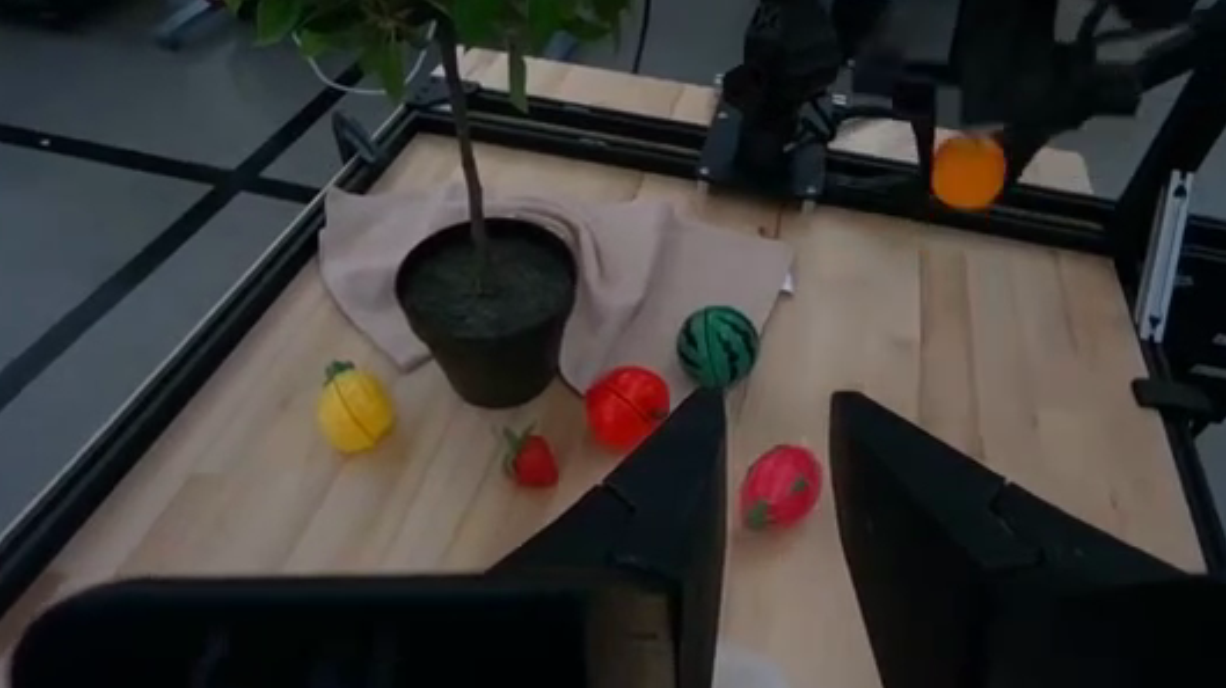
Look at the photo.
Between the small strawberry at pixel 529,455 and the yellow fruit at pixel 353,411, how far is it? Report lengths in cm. 12 cm
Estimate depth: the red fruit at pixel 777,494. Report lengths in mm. 477 mm
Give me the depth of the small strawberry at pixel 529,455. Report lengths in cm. 50 cm
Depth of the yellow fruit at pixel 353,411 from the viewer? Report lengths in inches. 20 in
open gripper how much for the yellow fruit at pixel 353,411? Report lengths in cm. 5 cm
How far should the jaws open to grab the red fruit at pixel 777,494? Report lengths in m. 0.05 m
